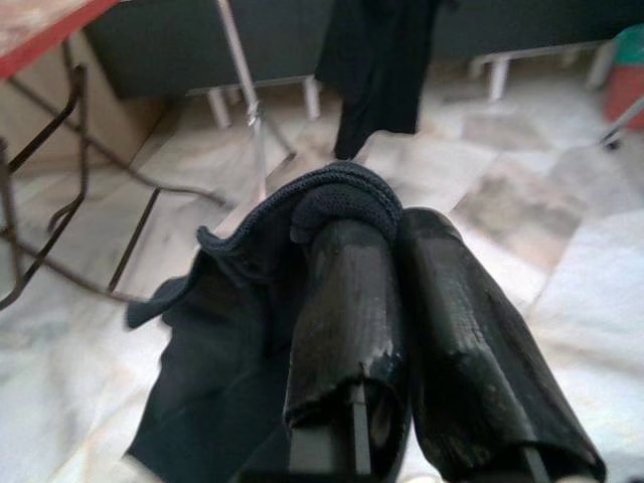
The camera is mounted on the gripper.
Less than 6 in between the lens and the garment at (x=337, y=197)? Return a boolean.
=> true
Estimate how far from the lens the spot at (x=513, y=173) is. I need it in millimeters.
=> I'd estimate 1282 mm.
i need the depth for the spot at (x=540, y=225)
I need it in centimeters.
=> Roughly 110.3 cm from the viewpoint.
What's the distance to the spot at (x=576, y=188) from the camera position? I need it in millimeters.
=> 1193 mm from the camera.
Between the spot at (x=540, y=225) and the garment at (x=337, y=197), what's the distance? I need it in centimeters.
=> Approximately 117.7 cm.
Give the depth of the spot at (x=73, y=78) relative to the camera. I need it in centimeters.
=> Estimated at 103.7 cm.
